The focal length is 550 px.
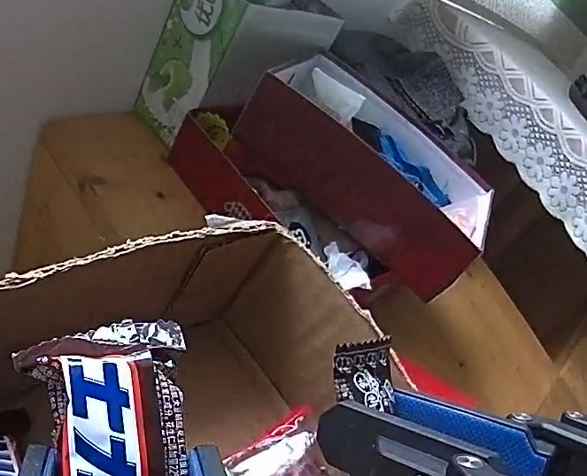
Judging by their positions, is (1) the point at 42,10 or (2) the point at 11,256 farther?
(2) the point at 11,256

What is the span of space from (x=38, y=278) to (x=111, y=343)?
39 mm

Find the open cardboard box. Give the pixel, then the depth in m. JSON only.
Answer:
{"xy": [45, 282], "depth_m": 0.143}

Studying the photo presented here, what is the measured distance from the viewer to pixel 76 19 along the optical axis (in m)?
0.57

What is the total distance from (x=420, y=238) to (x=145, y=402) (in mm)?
532

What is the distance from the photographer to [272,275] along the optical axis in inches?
8.63

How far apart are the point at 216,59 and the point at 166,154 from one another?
0.16 meters

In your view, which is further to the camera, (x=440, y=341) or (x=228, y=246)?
(x=440, y=341)

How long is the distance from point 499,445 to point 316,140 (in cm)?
49.4

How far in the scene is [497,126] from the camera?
947mm

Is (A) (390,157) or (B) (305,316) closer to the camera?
(B) (305,316)

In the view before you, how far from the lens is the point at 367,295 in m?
0.62

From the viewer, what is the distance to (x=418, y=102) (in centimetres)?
84.8

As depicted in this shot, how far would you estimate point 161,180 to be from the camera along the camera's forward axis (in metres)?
0.69

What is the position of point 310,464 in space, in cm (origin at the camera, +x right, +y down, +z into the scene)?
(0.9, 7.7, 17.8)

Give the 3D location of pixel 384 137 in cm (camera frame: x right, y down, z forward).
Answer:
(12.7, -13.5, 72.4)

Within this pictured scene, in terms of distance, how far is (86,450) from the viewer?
9.9cm

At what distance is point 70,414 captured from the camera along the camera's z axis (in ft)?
0.33
